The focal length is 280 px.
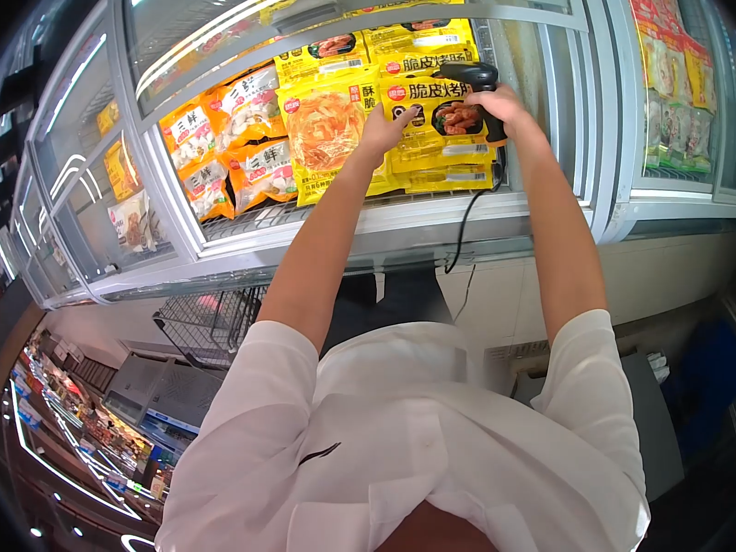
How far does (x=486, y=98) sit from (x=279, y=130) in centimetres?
58.4

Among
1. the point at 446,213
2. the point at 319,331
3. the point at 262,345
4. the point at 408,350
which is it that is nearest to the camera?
the point at 262,345

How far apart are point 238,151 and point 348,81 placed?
1.357 ft

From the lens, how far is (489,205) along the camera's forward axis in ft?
1.205

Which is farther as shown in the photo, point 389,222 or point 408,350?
point 408,350

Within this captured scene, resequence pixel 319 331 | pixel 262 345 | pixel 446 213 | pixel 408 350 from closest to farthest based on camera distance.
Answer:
pixel 262 345 → pixel 319 331 → pixel 446 213 → pixel 408 350

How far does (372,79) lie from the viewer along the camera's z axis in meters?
0.476

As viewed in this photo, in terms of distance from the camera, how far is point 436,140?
445 millimetres

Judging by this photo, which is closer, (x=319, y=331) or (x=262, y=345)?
(x=262, y=345)

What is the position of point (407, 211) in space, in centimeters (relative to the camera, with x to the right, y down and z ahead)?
(5.7, -9.2, 39.4)

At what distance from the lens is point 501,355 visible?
1.863m

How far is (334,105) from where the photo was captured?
0.508 m

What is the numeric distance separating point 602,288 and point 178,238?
2.176 feet

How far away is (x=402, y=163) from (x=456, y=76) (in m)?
0.187

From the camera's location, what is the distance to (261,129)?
27.42 inches

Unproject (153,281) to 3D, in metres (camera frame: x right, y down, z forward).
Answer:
(-0.629, 0.017, 0.647)

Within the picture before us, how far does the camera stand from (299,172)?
58.6cm

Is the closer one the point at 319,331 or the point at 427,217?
the point at 319,331

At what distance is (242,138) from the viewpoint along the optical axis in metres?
0.698

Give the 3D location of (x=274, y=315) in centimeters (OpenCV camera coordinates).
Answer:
(-9.3, 4.0, 26.8)

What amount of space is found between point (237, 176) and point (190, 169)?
22.5 centimetres

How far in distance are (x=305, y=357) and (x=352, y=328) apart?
34.9cm

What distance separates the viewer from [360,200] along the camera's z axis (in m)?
0.356
